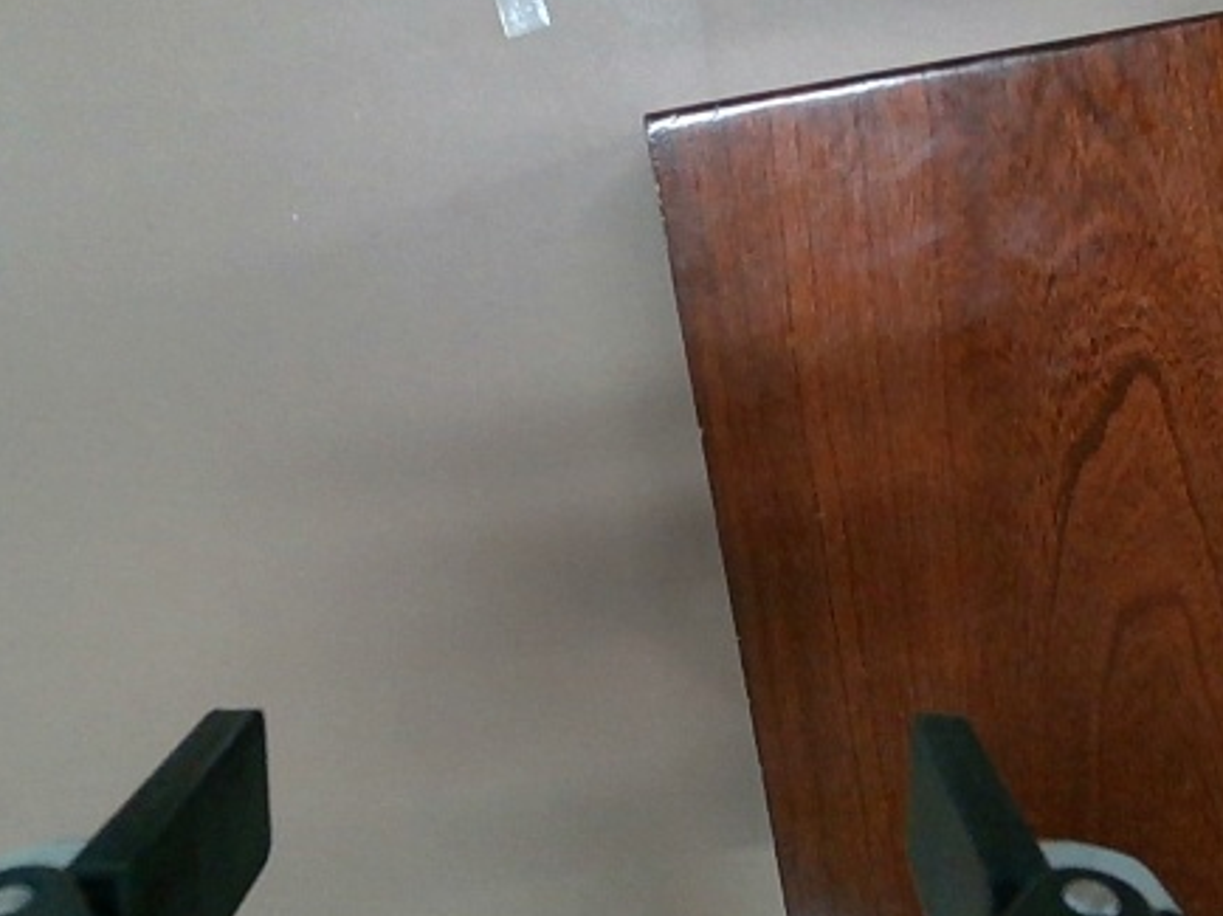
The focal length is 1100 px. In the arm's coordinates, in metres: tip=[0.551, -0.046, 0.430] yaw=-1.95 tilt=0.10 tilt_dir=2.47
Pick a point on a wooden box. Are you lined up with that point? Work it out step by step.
Wooden box: at (1060, 489)
Going straight down, the gripper lands at: (663, 296)
Gap right in the image ≈ 0.147 m
Gap up in the image ≈ -0.040 m
Image right, in the arm's axes = (cos(yaw), sin(yaw)) = (cos(-1.95), sin(-1.95)) = (-0.370, -0.929)
Image up, in the arm's axes = (-sin(yaw), cos(yaw)) = (0.929, -0.370)
Move = gap right × image right + gap up × image up = 0.147 × (-0.370, -0.929) + (-0.040) × (0.929, -0.370) = (-0.092, -0.122) m
New position = tip + move = (0.551, -0.046) + (-0.092, -0.122) = (0.459, -0.168) m
Length of the move = √((-0.092)² + (-0.122)²) = 0.153 m
Lined up (within 0.02 m)? 0.153 ≥ 0.02, so no
